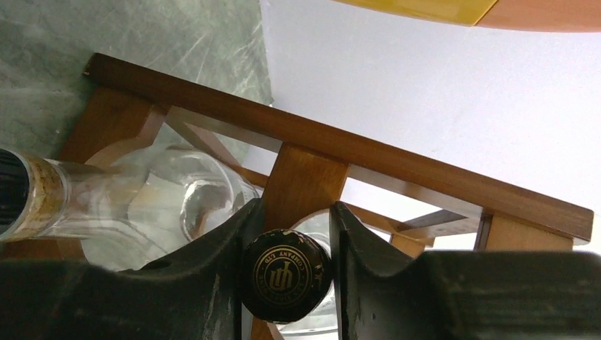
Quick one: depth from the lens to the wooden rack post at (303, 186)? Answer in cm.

15.6 cm

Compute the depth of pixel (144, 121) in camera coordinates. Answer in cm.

17.1 cm

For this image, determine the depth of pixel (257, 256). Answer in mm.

102 mm

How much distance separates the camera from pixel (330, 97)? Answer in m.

0.488 m

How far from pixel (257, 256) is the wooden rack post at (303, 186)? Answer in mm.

60 mm

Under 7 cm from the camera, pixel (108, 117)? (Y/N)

N

